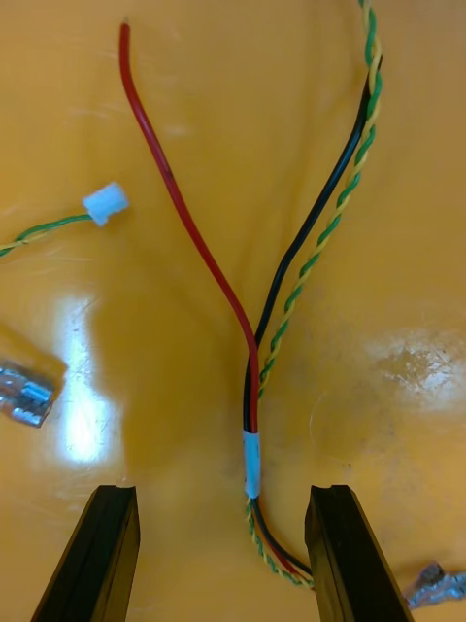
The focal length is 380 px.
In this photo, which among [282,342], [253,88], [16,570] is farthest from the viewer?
[16,570]

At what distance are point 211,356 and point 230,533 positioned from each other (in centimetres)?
6.6

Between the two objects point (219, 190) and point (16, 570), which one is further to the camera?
point (16, 570)

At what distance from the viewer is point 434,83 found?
78 millimetres

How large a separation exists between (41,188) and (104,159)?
15 millimetres

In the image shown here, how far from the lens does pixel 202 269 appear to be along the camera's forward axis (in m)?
0.091

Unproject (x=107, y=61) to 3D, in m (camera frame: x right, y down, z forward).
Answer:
(-0.023, -0.049, 0.074)

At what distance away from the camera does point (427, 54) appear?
7.6cm

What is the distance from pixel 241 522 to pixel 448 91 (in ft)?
0.422

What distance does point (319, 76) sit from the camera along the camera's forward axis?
77 mm

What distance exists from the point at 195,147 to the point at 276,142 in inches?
0.67

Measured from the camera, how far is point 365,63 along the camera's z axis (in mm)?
76

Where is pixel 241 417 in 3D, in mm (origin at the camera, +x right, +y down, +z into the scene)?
(5, 30, 107)

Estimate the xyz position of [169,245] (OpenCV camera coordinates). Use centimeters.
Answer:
(-1.3, -1.5, 8.8)

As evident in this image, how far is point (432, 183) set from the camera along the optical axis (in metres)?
0.086

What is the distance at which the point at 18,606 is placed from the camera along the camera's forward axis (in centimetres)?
13.3

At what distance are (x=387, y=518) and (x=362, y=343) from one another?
0.068 meters

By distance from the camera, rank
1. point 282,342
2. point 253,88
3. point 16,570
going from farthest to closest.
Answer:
point 16,570, point 282,342, point 253,88

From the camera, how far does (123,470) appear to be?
0.112 meters

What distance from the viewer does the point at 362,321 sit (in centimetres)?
9.8

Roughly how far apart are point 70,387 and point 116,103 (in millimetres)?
69

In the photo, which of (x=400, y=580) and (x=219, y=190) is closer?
(x=219, y=190)

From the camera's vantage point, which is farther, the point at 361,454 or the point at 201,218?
the point at 361,454
